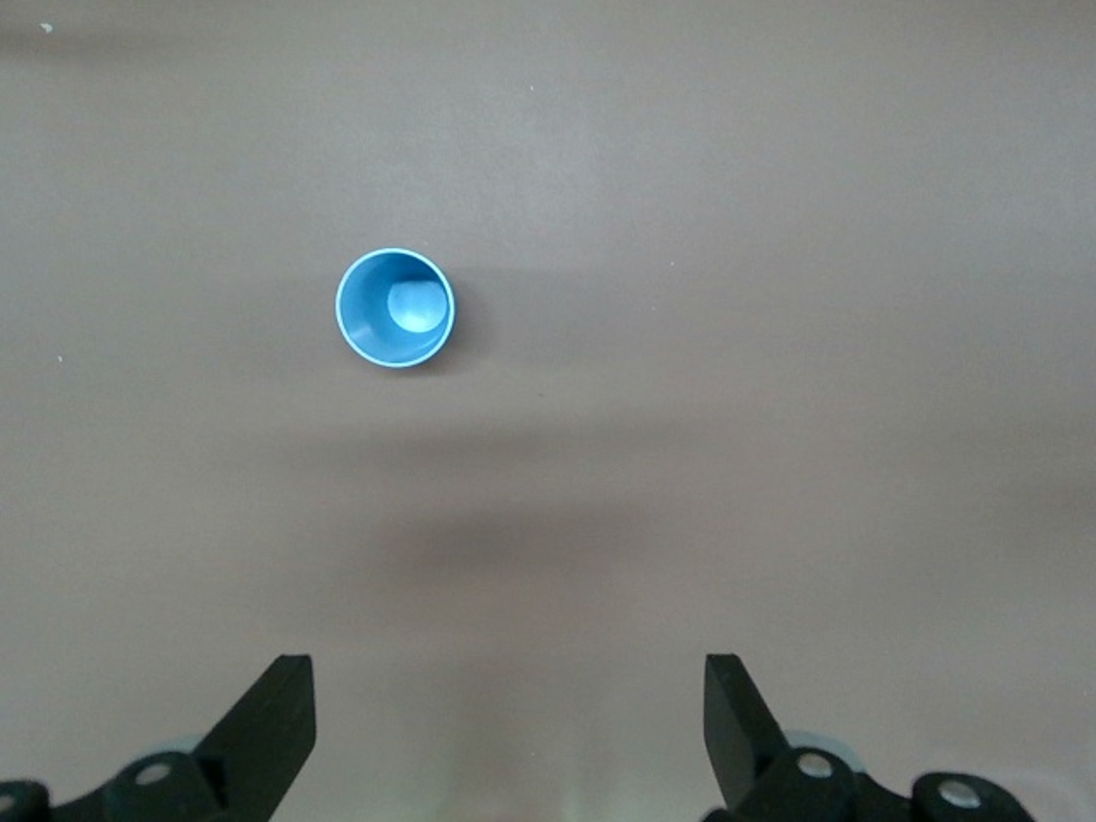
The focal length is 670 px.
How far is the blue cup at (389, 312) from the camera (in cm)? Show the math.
Actual size ≈ 9.2 cm
Opposite edges: (354, 348), (436, 266)
Apparent size = sqrt((436 - 354)^2 + (348 - 266)^2) = 116 px
Depth = focal length * actual size / apparent size = 670 * 9.2 / 116 = 53.1 cm
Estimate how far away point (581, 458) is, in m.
0.575
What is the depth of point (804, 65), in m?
0.510
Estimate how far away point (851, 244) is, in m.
0.543
